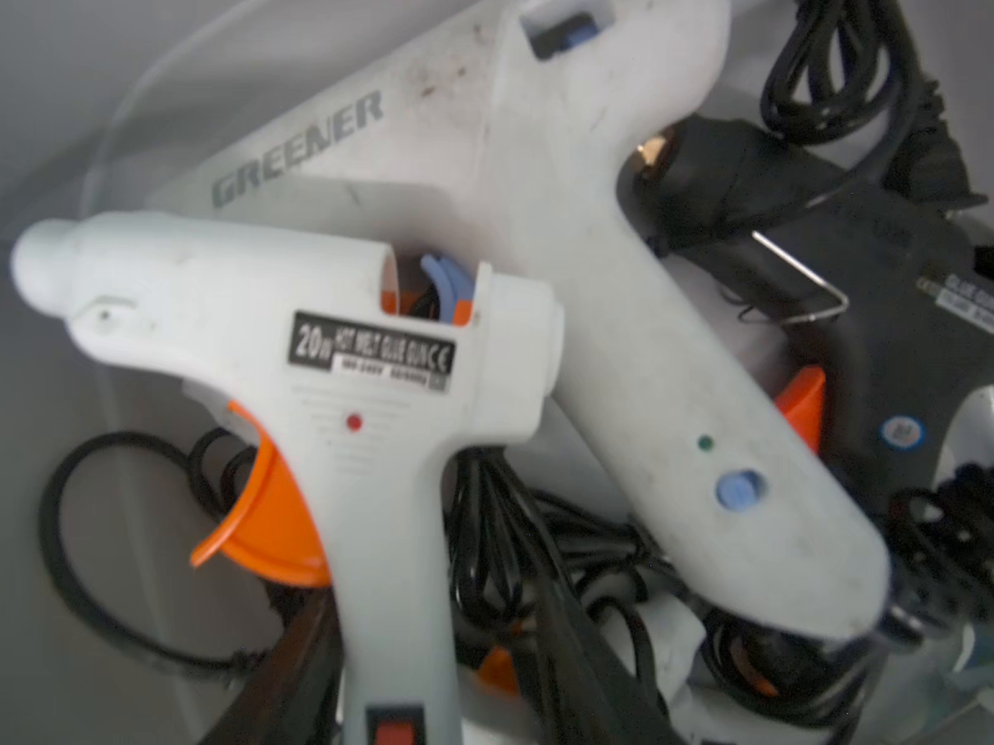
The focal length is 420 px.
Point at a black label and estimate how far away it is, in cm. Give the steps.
Location: (345, 347)
Edges: (291, 337), (452, 368)
Apparent span = sqrt((452 - 291)^2 + (368 - 337)^2) = 164 px
True span ≈ 2.8 cm
Distance = focal length * true span / apparent span = 420 * 2.8 / 164 = 7.2 cm
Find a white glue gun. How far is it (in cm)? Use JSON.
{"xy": [253, 311], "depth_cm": 7.2}
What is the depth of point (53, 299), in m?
0.073
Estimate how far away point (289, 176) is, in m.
0.092
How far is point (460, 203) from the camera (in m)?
0.091
